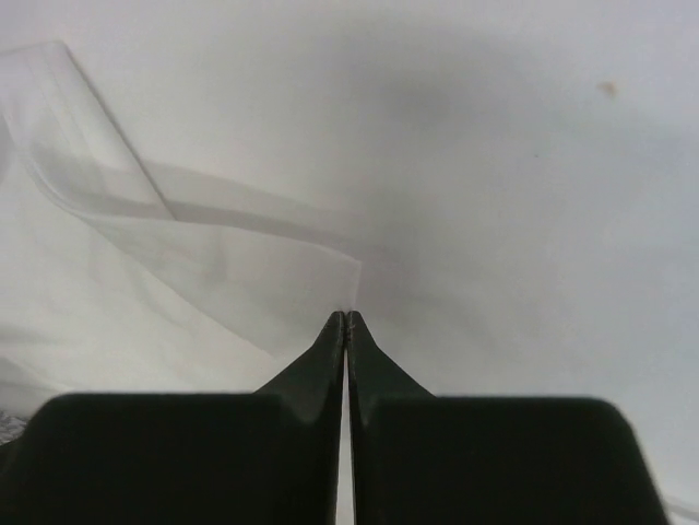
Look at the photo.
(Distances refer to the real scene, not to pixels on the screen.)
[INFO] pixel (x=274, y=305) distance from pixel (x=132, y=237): 7.1 centimetres
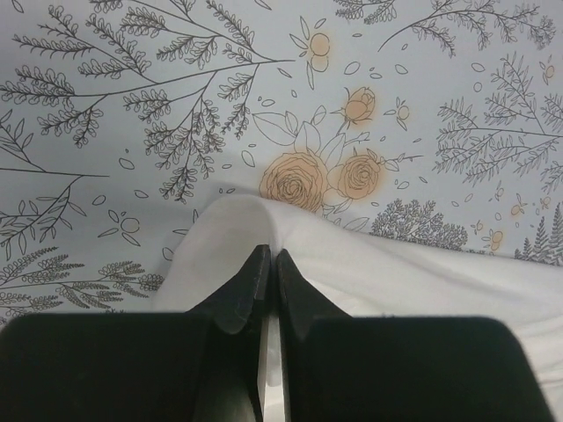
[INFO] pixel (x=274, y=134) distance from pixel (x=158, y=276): 9.3 centimetres
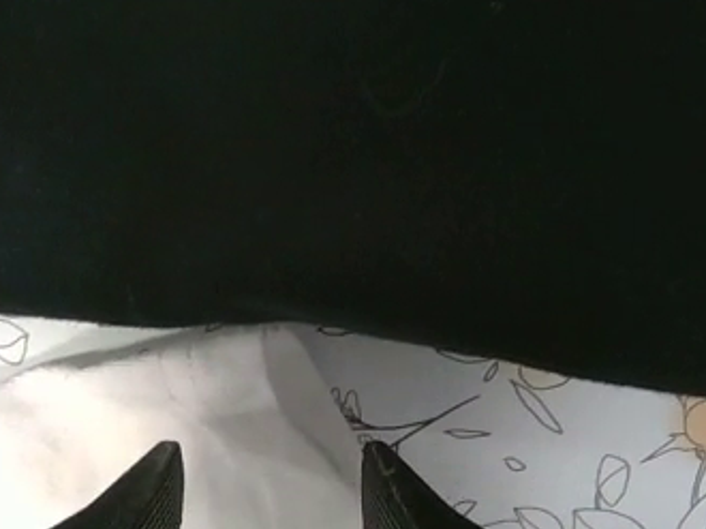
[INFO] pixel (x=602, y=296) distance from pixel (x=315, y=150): 4.3 centimetres
